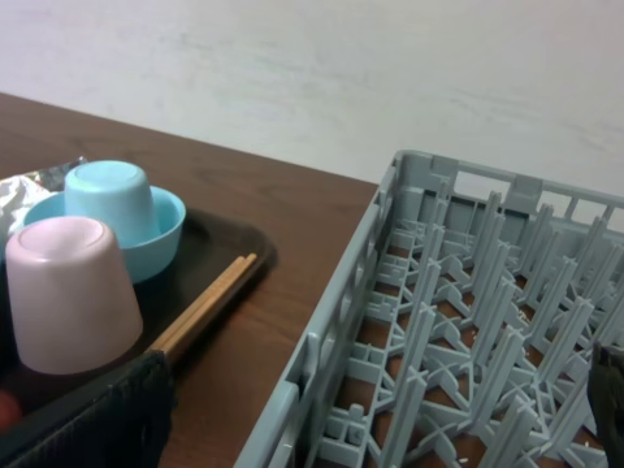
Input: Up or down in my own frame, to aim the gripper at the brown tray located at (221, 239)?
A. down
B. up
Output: A
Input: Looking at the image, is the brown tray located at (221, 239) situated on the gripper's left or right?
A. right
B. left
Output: B
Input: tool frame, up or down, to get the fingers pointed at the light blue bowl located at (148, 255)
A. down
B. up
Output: A
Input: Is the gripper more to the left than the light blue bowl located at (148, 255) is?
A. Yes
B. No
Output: B
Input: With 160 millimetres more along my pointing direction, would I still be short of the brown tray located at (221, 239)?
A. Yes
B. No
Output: A
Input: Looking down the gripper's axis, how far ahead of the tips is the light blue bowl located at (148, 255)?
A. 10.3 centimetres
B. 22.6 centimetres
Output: B
